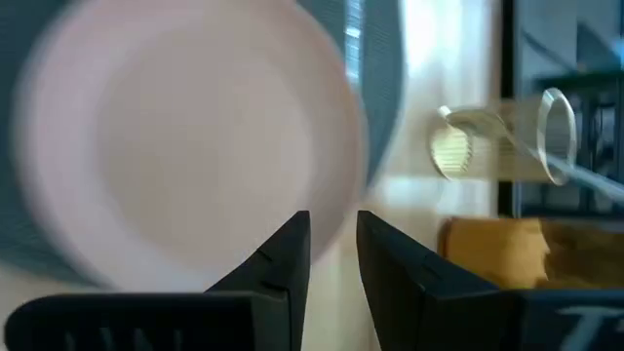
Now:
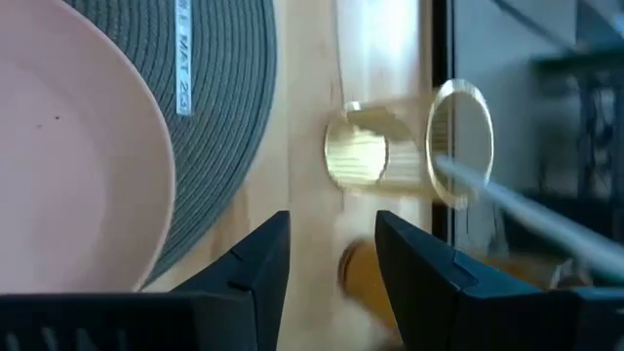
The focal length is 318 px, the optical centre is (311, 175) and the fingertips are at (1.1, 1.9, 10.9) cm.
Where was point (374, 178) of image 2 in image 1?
[463, 167]
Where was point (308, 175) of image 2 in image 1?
[419, 165]
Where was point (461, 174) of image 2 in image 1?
[550, 160]
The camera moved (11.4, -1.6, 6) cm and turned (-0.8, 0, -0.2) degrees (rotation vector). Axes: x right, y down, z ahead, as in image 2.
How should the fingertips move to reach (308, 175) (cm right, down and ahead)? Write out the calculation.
In image 1: (419, 165)
Lens distortion: small
Without the rotation = (419, 165) rotated by (0.8, 0, 0.2) degrees = (419, 161)
Disparity in x = 419 - 308 = 111 px
Pixels from centre = 419 - 311 = 108 px
Depth = (focal length * move right - pixels from centre * move ahead) / disparity = (318 * 11.4 - 108 * 6) / 111 = (3625.2 - 648) / 111 = 2977.2 / 111 = 26.8 cm
Right of the camera = (x - centre x) * depth / focal length = (308 - 311) * 26.8 / 318 = -0.3 cm
Down from the camera = (y - centre y) * depth / focal length = (175 - 175) * 26.8 / 318 = 0.0 cm
Offset = (right, down, depth) - fingertips = (-0.3, 0.0, 26.8) - (1.1, 1.9, 10.9) = (-1.4, -1.9, 15.9) cm
Between the fingers? no
